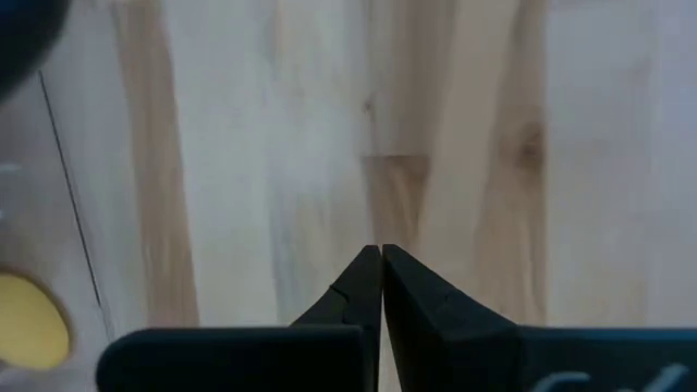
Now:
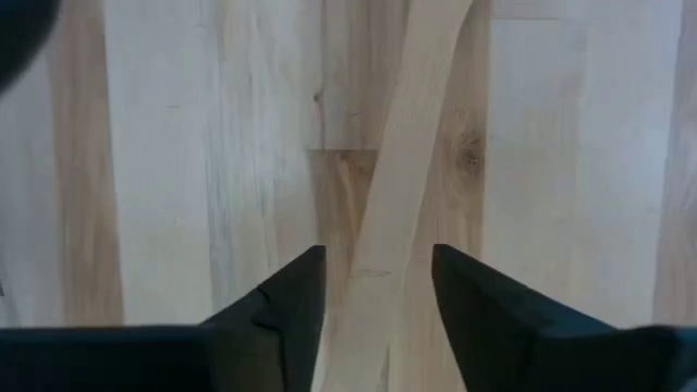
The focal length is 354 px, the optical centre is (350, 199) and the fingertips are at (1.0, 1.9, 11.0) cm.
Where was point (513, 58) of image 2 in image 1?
[571, 48]
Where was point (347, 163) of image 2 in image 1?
[401, 169]
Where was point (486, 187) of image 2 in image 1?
[547, 186]
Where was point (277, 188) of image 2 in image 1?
[333, 195]
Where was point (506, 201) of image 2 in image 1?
[572, 198]
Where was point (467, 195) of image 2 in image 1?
[528, 194]
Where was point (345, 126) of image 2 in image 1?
[397, 132]
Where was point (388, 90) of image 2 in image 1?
[438, 94]
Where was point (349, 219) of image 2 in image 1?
[405, 223]
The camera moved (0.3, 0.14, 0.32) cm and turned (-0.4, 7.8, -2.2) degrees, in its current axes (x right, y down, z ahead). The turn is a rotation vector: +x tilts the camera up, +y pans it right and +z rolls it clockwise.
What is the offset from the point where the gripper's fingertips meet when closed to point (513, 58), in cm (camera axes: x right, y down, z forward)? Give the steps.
In image 1: (571, 48)
Lens distortion: small
Without the rotation = (571, 48) rotated by (0.4, -7.8, 2.2) degrees = (515, 63)
Shift in y = 63 − 58 = 5 px, too small to triangulate
Depth by eye ≈ 16.1 cm
Right of the camera = (x − centre x) × depth / focal length = (513 − 350) × 16.1 / 354 = 7.4 cm
Down from the camera = (y − centre y) × depth / focal length = (58 − 199) × 16.1 / 354 = -6.4 cm
Offset = (right, down, depth) − fingertips = (7.4, -6.4, 16.1) − (1.0, 1.9, 11.0) = (6.4, -8.3, 5.1) cm
Between the fingers? no
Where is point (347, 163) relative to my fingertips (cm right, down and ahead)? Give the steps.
In image 1: (401, 169)
Lens distortion: small
Without the rotation = (401, 169) rotated by (0.4, -7.8, 2.2) degrees = (354, 168)
Shift in x = 354 − 347 = 7 px, too small to triangulate
Depth by eye ≈ 16.6 cm
Right of the camera = (x − centre x) × depth / focal length = (347 − 350) × 16.6 / 354 = -0.1 cm
Down from the camera = (y − centre y) × depth / focal length = (163 − 199) × 16.6 / 354 = -1.7 cm
Offset = (right, down, depth) − fingertips = (-0.1, -1.7, 16.6) − (1.0, 1.9, 11.0) = (-1.1, -3.6, 5.6) cm
Between the fingers? no
